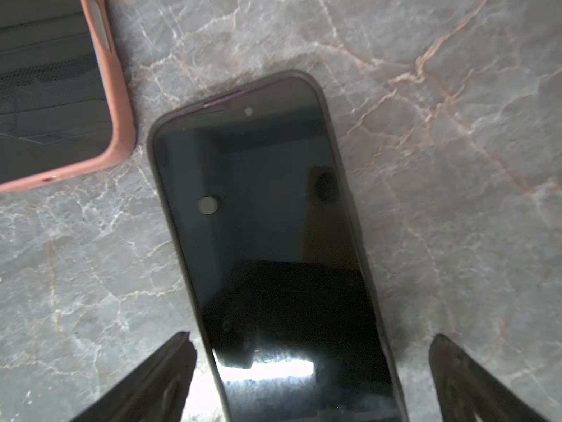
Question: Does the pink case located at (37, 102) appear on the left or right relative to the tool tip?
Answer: Left

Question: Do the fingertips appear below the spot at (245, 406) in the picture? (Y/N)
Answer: N

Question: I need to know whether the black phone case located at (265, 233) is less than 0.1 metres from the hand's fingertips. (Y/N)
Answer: Y

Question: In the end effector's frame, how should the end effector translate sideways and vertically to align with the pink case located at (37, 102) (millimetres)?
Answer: 115 millimetres to the left / 79 millimetres up

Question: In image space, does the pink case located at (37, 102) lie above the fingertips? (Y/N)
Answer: Y

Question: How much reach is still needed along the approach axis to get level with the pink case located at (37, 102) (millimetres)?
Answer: 44 millimetres

